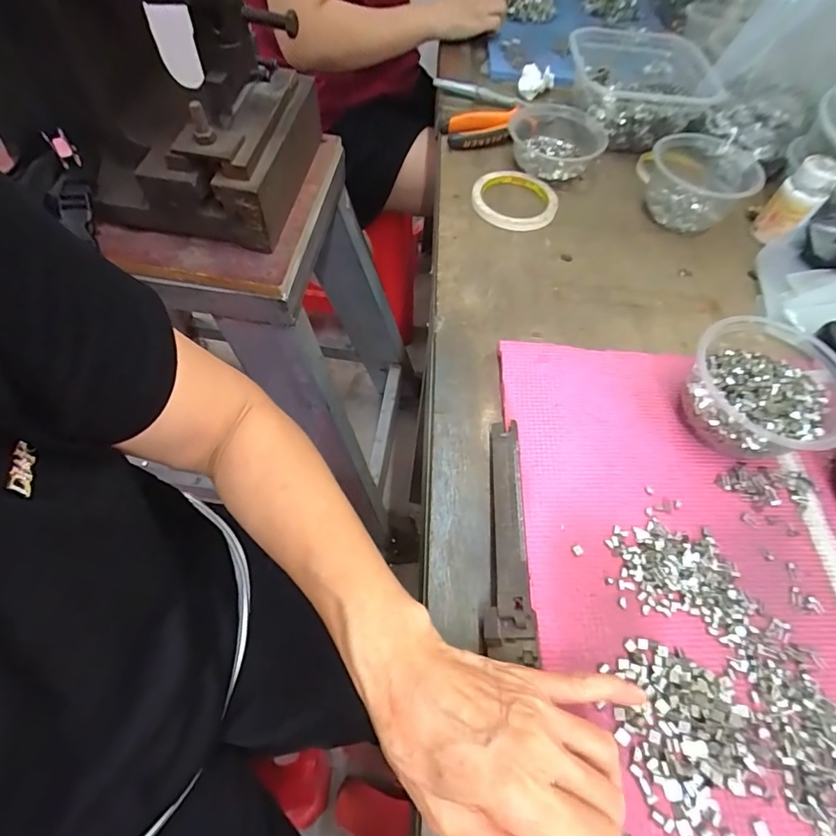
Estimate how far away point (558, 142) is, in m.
0.56
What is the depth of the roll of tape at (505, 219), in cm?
54.0
